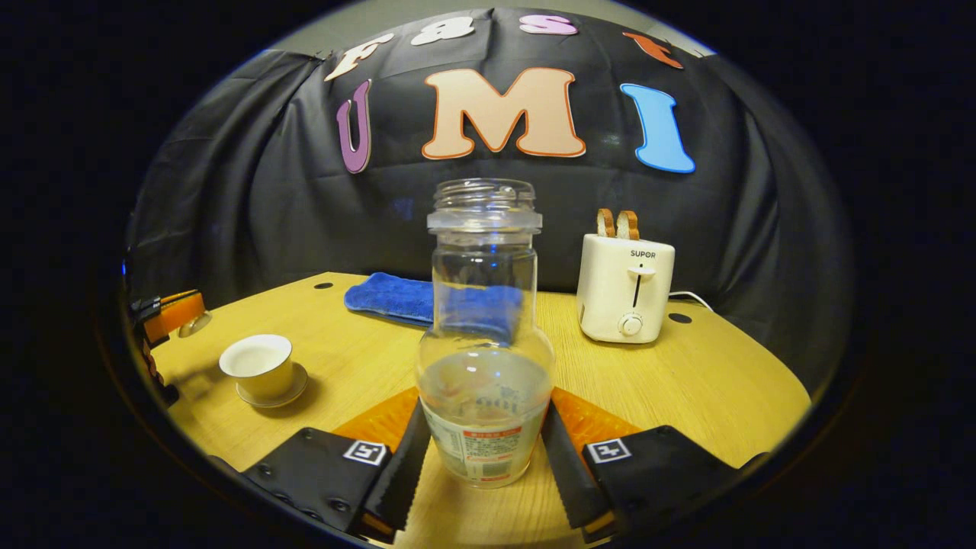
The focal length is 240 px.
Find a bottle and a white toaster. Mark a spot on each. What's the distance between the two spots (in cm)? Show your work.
Bottle: pixel (486, 357), depth ~ 8.7 cm
White toaster: pixel (625, 265), depth ~ 27.2 cm
Offset in the image plane ~ 18.1 cm
Depth offset = 27.2 - 8.7 = 18.5 cm
Total distance = sqrt(offset in the image plane**2 + depth offset**2) = sqrt(18.1**2 + 18.5**2) = 25.9 cm
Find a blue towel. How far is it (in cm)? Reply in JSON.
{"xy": [483, 311], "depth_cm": 8.7}
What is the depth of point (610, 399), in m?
0.20
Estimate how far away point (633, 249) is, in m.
0.26
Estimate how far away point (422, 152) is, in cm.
48.9
